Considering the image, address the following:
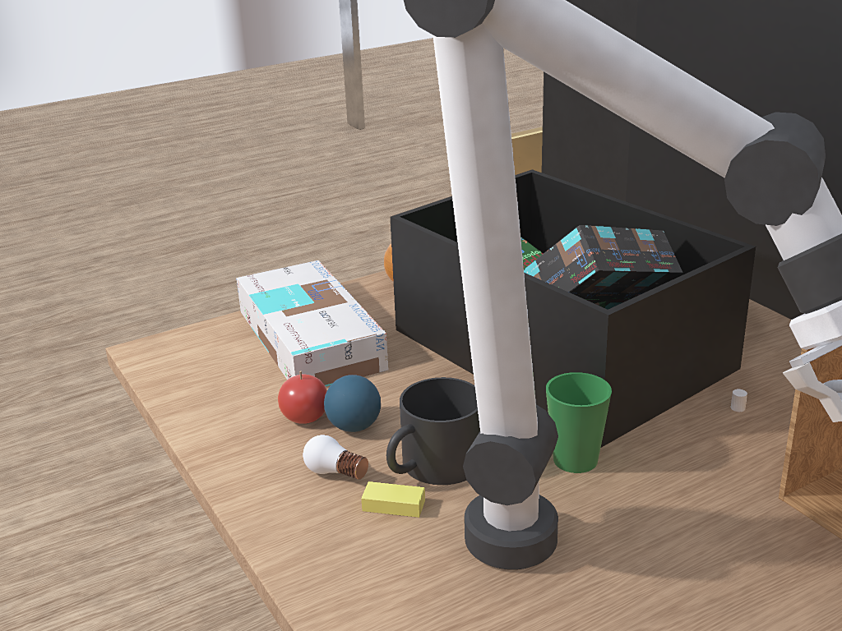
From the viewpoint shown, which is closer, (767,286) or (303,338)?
(303,338)

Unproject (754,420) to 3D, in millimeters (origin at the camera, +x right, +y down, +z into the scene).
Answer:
(390, 123, 1212)

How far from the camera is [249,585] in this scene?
81.02 inches

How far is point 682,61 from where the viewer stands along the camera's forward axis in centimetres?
162.7

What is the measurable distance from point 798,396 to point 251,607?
1.301m

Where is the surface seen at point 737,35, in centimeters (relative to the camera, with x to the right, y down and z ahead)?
(46.4, -41.0, 151.6)

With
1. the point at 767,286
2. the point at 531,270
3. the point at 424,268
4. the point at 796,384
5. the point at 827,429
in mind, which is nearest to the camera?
the point at 796,384

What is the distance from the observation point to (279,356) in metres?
1.337

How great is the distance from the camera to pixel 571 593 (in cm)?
96.8

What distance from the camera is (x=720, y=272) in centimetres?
120.7

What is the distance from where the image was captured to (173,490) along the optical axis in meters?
2.341

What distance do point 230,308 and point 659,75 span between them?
8.109 ft

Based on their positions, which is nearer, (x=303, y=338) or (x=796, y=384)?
(x=796, y=384)

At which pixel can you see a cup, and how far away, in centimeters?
(578,420), 109.1 centimeters

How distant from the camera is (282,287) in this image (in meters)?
1.444

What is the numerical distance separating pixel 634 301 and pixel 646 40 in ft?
2.378

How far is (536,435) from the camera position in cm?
96.5

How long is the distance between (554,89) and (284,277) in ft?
4.266

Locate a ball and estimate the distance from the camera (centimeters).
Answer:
[352, 403], 117.9 centimeters
